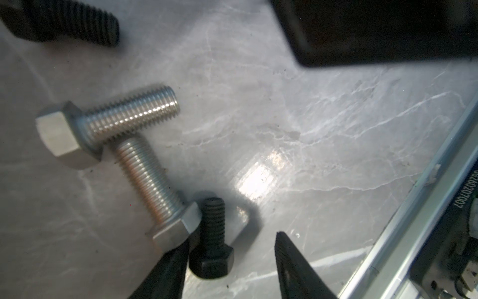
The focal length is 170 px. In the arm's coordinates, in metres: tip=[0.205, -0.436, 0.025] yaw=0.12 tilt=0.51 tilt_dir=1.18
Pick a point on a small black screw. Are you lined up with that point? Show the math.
Small black screw: pixel (211, 240)
Spot straight below the gripper: (231, 243)
Error right in the picture ≈ -0.012 m
Error up in the picture ≈ 0.004 m
Picture right, in the arm's axes = (cos(yaw), sin(yaw)) = (cos(0.12), sin(0.12)) = (0.993, 0.120)
Picture up, in the arm's axes = (-sin(yaw), cos(yaw)) = (-0.120, 0.993)
Move = error right × picture right + error up × picture up = -0.012 × (0.993, 0.120) + 0.004 × (-0.120, 0.993) = (-0.012, 0.003) m
Goal = tip + move = (0.205, -0.436) + (-0.012, 0.003) = (0.193, -0.433) m
Length of the move = √((-0.012)² + 0.003²) = 0.012 m
Lined up (within 0.02 m)? 0.012 < 0.02, so yes
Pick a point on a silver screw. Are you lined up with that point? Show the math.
Silver screw: pixel (152, 186)
Spot straight below the gripper: (231, 243)
Error right in the picture ≈ -0.039 m
Error up in the picture ≈ 0.034 m
Picture right, in the arm's axes = (cos(yaw), sin(yaw)) = (cos(0.12), sin(0.12)) = (0.993, 0.120)
Picture up, in the arm's axes = (-sin(yaw), cos(yaw)) = (-0.120, 0.993)
Move = error right × picture right + error up × picture up = -0.039 × (0.993, 0.120) + 0.034 × (-0.120, 0.993) = (-0.043, 0.029) m
Goal = tip + move = (0.205, -0.436) + (-0.043, 0.029) = (0.162, -0.407) m
Length of the move = √((-0.043)² + 0.029²) = 0.052 m
Lined up (within 0.02 m)? 0.052 ≥ 0.02, so no
